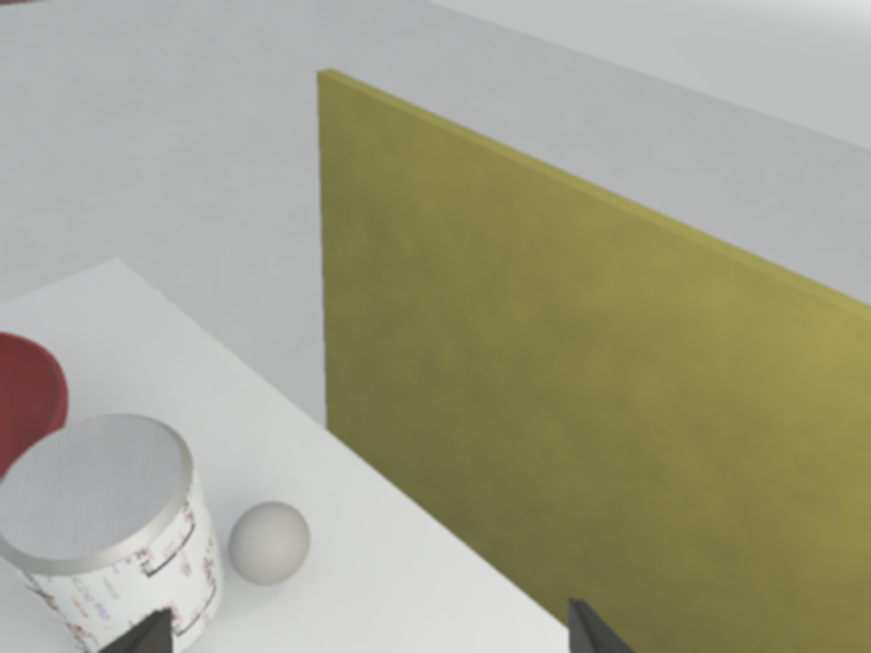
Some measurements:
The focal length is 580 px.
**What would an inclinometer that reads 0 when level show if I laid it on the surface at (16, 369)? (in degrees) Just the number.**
53

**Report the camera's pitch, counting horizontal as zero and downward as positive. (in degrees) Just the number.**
42

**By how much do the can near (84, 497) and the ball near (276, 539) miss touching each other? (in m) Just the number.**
0.004

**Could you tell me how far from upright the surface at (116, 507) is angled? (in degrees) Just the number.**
90

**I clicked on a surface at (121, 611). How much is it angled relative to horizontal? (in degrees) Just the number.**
90

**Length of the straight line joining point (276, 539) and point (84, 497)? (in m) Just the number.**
0.098

